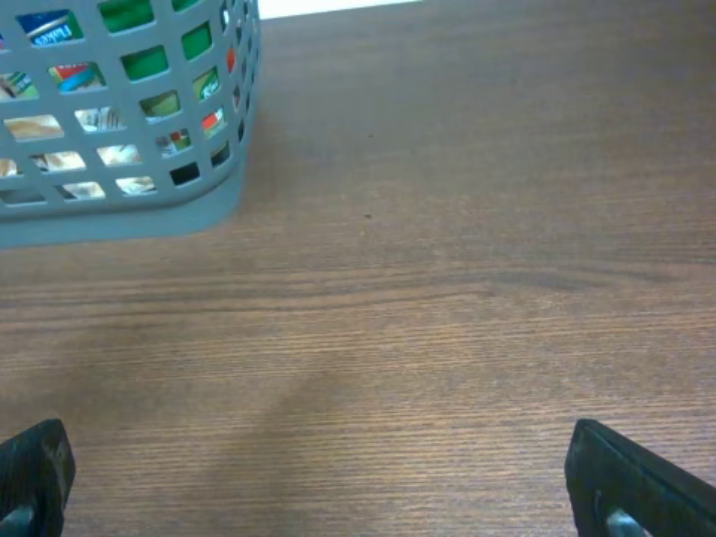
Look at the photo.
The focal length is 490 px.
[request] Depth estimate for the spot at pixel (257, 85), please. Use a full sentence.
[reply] The distance from the camera to the spot at pixel (257, 85) comes out to 43.7 centimeters.
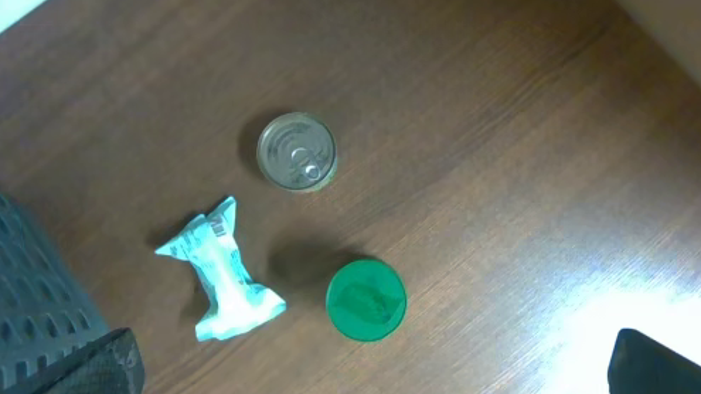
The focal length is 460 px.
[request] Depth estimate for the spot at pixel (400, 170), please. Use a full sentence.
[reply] The distance from the camera to the spot at pixel (400, 170) comes out to 46.7 centimeters.
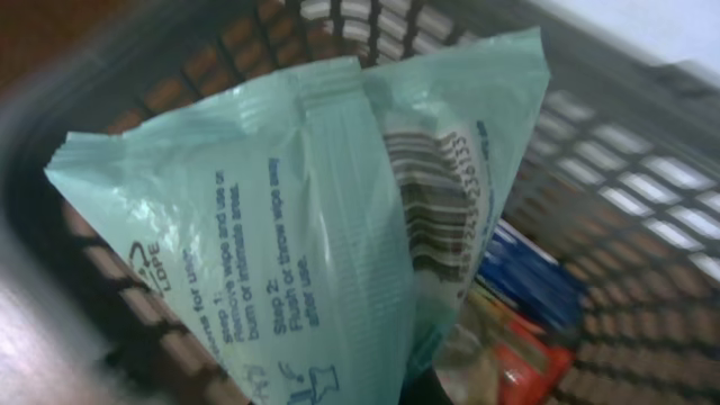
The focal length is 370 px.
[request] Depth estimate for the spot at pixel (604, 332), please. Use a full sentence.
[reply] The distance from the camera to the spot at pixel (604, 332) comes out to 33.5 centimeters.
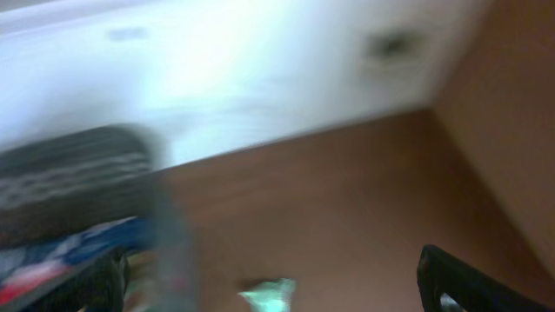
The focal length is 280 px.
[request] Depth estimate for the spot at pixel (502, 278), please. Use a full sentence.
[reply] The distance from the camera to the spot at pixel (502, 278) comes out to 50.0 centimeters.
